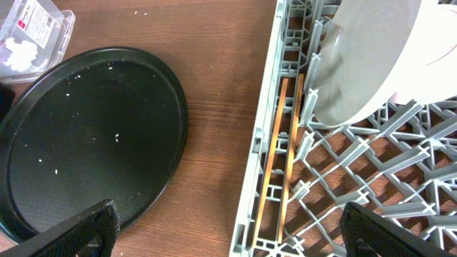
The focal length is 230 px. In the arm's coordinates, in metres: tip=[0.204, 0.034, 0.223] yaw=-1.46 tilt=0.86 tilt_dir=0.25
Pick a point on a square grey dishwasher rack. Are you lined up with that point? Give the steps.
Square grey dishwasher rack: pixel (378, 163)
Spot straight below the gripper: (252, 224)
Error right in the image ≈ 0.162 m
Error up in the image ≈ 0.074 m
Image right, in the arm's axes = (cos(yaw), sin(yaw)) = (cos(-1.46), sin(-1.46)) = (0.111, -0.994)
Image up, in the arm's axes = (-sin(yaw), cos(yaw)) = (0.994, 0.111)
Move = error right × image right + error up × image up = 0.162 × (0.111, -0.994) + 0.074 × (0.994, 0.111) = (0.092, -0.153) m
Goal = tip + move = (0.204, 0.034) + (0.092, -0.153) = (0.296, -0.119) m
Length of the move = √(0.092² + (-0.153)²) = 0.179 m
Lined up (within 0.02 m)? 0.179 ≥ 0.02, so no
